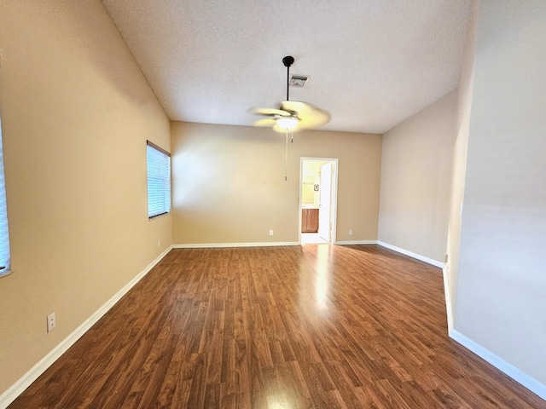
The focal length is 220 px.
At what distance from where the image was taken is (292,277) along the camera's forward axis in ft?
10.6

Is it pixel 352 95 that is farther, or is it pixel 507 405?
pixel 352 95

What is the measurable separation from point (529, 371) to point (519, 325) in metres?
0.27

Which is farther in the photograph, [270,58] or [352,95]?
[352,95]

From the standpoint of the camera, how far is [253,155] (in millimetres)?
4879

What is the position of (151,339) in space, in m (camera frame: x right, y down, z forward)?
(-1.02, 1.14, 1.83)

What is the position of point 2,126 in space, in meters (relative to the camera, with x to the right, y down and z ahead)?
(-1.51, -0.44, 1.21)

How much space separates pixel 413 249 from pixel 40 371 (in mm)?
5193

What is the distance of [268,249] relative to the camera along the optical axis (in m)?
4.83

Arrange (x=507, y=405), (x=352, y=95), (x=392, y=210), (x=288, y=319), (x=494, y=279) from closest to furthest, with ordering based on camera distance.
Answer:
1. (x=507, y=405)
2. (x=494, y=279)
3. (x=288, y=319)
4. (x=352, y=95)
5. (x=392, y=210)

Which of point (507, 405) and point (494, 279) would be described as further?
point (494, 279)

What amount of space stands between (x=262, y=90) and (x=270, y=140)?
158cm

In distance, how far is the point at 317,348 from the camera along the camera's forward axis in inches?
69.0

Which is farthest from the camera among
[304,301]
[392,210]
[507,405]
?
[392,210]

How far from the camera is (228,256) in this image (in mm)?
4281

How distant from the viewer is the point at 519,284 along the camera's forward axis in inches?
58.2

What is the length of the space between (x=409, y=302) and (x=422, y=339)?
0.70m

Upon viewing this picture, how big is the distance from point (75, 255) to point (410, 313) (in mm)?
3228

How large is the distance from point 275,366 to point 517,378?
1640mm

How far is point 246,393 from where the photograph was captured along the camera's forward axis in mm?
1342

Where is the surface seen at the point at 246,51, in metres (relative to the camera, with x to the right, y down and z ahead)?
(-0.31, -1.85, 2.61)

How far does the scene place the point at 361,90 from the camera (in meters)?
3.45

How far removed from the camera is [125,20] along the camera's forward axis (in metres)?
2.27
